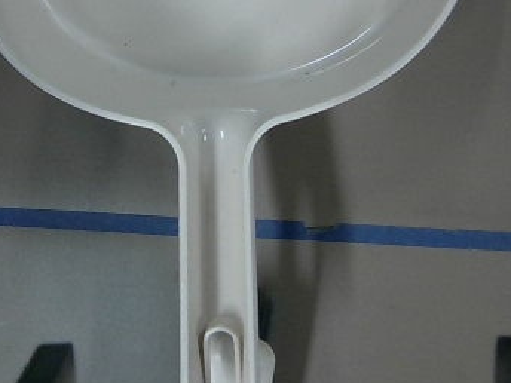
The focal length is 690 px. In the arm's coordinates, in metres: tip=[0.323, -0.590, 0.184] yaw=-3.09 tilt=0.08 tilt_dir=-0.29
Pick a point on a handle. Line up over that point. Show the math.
Handle: at (226, 367)
Where the gripper would land: (288, 196)
Error right in the image ≈ -0.025 m
Error up in the image ≈ -0.050 m
Image right, in the arm's axes = (cos(yaw), sin(yaw)) = (cos(-3.09), sin(-3.09)) = (-0.999, -0.052)
Image up, in the arm's axes = (-sin(yaw), cos(yaw)) = (0.052, -0.999)
Move = error right * image right + error up * image up = -0.025 * (-0.999, -0.052) + (-0.050) * (0.052, -0.999) = (0.022, 0.051) m
Goal = tip + move = (0.323, -0.590) + (0.022, 0.051) = (0.345, -0.539) m
Length of the move = sqrt(0.022^2 + 0.051^2) = 0.056 m
Already lined up (within 0.02 m)? 0.056 >= 0.02, so no
